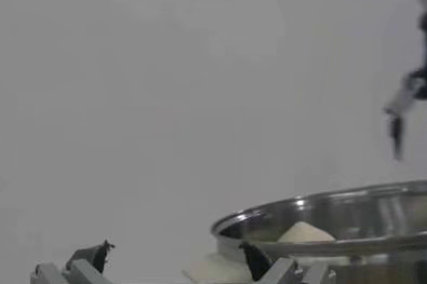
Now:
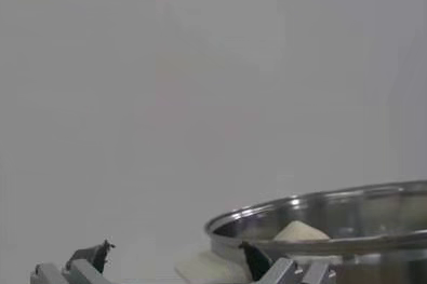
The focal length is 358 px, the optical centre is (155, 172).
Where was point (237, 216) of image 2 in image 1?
[242, 217]
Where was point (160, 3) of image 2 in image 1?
[161, 5]
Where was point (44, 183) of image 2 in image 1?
[47, 185]
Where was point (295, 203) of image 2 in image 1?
[300, 204]
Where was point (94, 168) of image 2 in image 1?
[96, 170]
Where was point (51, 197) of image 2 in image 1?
[53, 199]
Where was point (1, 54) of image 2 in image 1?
[3, 57]
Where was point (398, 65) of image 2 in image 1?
[398, 65]
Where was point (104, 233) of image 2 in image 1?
[105, 234]
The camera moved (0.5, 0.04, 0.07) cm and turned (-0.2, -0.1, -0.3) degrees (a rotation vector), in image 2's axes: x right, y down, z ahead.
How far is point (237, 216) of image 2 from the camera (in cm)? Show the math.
In image 1: (242, 217)
Lens distortion: small
Corrected for the turn = (242, 217) rotated by (0.2, 0.1, 0.3) degrees = (242, 216)
Shift in x = 242 - 237 = 5 px, too small to triangulate
Depth ≈ 42.8 cm
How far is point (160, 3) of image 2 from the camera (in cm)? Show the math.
In image 1: (161, 5)
Lens distortion: small
Corrected for the turn = (161, 5) rotated by (0.2, 0.1, 0.3) degrees = (163, 4)
Shift in x = 163 - 160 = 3 px, too small to triangulate
Depth ≈ 67.1 cm
